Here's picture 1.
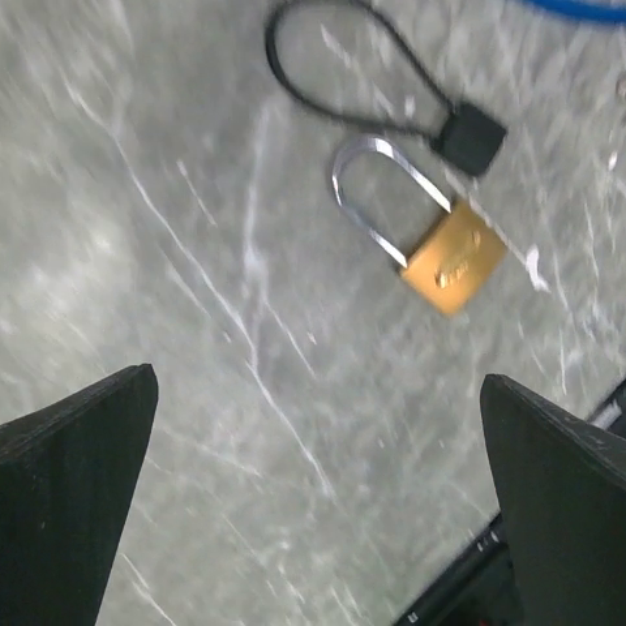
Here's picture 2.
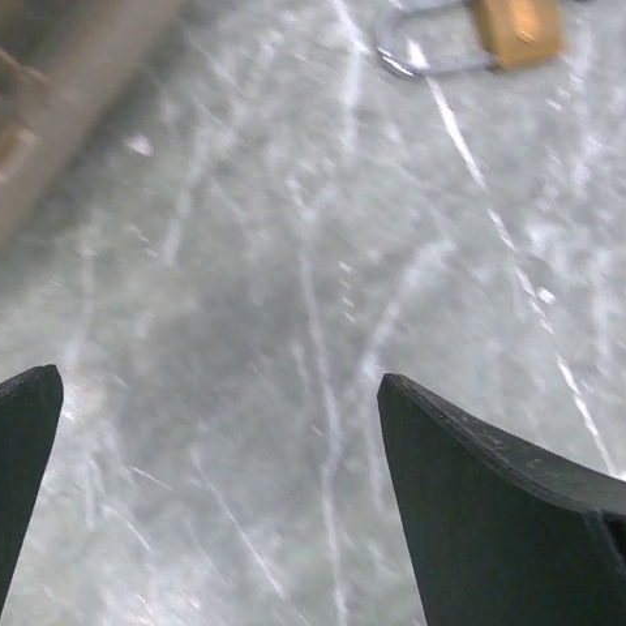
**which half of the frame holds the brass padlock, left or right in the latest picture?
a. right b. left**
a

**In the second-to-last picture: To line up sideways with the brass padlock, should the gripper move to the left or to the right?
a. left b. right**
b

